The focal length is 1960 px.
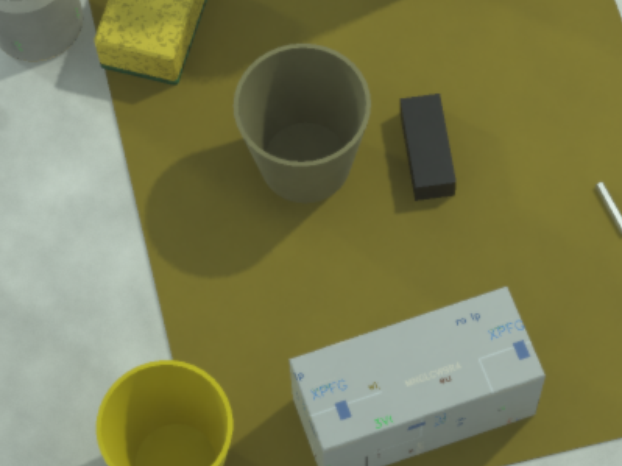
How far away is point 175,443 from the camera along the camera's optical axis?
123.8 cm

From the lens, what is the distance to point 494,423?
1.23 m

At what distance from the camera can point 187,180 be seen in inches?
51.73

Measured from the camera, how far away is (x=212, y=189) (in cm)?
131.1

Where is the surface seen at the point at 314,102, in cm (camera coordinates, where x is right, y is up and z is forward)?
(0.2, 8.7, 130.3)

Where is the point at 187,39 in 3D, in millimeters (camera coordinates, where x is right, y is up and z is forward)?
(-84, 133, 1337)

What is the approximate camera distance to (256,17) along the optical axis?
1.36 meters

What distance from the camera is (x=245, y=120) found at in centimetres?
125.8

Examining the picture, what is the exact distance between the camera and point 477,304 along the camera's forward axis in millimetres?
1193

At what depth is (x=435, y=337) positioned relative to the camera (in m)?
1.19

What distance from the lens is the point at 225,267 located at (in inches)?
50.73
